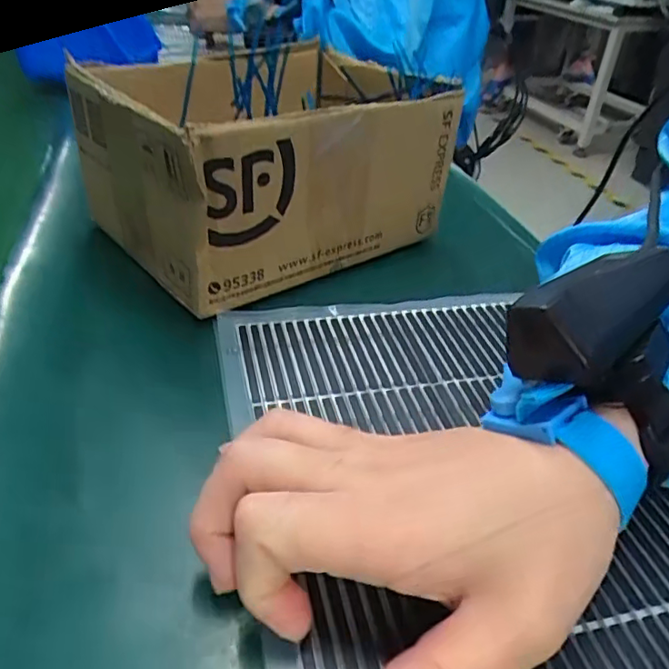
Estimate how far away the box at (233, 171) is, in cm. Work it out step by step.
Edge pixels: (72, 123), (459, 123)
Physical size ~ 25.5 cm
Apparent size = 459 - 72 = 387 px
Focal length ~ 570 px
Depth = focal length * physical size / apparent size = 570 * 25.5 / 387 = 37.6 cm
